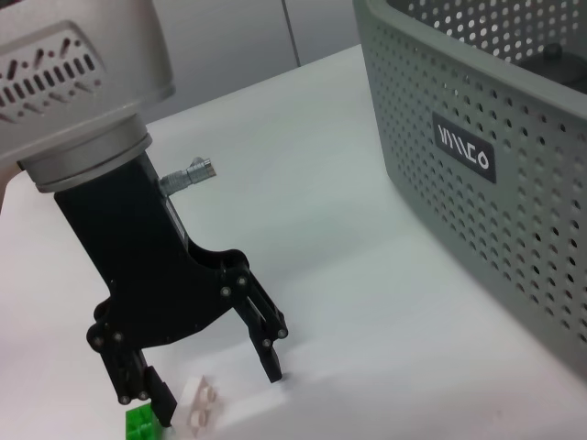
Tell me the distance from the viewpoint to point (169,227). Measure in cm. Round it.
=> 25 cm.
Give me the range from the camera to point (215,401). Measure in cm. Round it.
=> 34 cm.
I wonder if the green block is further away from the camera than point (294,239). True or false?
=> False.
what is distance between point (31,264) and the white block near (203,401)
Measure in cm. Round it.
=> 27 cm.
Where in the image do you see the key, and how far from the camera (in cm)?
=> I don't see the key anywhere in the frame.
